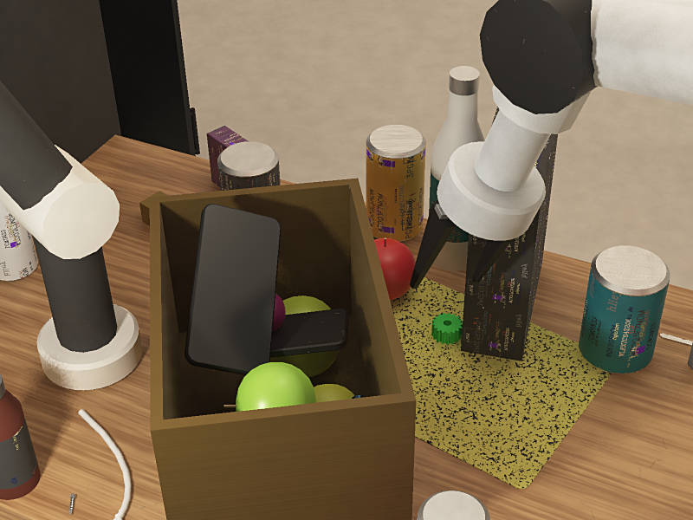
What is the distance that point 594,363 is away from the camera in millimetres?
1100

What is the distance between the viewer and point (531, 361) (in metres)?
1.115

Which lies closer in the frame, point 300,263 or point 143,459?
point 143,459

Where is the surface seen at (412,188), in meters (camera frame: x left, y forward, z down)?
(-0.073, 1.226, -0.079)

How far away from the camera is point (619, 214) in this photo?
2792mm

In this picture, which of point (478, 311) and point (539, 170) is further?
point (478, 311)

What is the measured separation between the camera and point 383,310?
0.922 m

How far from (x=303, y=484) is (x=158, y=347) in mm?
160

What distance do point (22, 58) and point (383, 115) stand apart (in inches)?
78.29

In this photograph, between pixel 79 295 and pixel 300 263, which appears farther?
pixel 300 263

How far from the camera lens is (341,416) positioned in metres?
0.840

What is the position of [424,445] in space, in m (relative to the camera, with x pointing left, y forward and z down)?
(-0.073, 1.033, 0.172)

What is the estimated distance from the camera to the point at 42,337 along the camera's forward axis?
110.4 centimetres

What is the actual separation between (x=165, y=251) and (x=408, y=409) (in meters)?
0.334

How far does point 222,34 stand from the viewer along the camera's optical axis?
3.580 metres

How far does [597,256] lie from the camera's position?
1.072 m

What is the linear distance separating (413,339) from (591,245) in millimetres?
1643
